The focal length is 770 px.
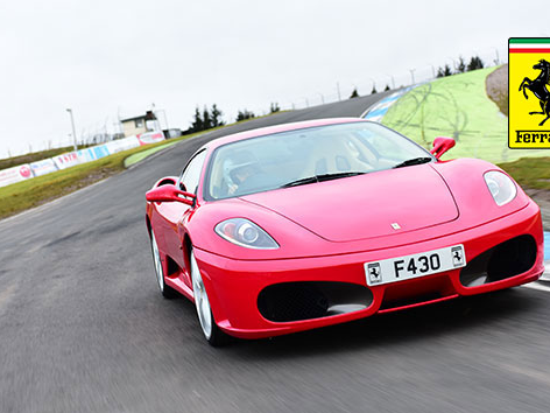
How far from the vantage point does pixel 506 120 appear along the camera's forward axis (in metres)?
17.9

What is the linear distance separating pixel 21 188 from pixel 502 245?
2947cm

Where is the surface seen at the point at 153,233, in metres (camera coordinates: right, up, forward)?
(-1.01, -0.23, 6.41)

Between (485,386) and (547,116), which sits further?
(547,116)

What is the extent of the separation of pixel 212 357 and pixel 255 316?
470mm

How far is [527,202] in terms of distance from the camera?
13.0 ft

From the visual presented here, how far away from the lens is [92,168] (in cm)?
3193

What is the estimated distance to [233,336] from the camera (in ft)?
12.9

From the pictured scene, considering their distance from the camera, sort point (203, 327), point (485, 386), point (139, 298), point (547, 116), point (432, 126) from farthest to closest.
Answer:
point (432, 126), point (547, 116), point (139, 298), point (203, 327), point (485, 386)

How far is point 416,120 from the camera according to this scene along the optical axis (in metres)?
20.8

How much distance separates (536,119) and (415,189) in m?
4.39

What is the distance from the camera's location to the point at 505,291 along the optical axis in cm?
446

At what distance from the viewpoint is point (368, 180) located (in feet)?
14.1

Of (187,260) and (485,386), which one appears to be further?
(187,260)

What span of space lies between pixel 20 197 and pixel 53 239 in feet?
47.9

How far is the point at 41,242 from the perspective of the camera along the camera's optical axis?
12129 millimetres

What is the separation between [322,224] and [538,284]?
1651mm

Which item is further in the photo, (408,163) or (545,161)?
(545,161)

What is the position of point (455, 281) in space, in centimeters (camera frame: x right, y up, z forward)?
(85, -35, 358)

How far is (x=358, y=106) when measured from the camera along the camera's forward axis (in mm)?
31915

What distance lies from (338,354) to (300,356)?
0.20 m

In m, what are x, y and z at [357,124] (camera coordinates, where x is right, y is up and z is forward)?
(0.58, 0.58, 5.35)

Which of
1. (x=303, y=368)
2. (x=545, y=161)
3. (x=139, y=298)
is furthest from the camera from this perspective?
(x=545, y=161)
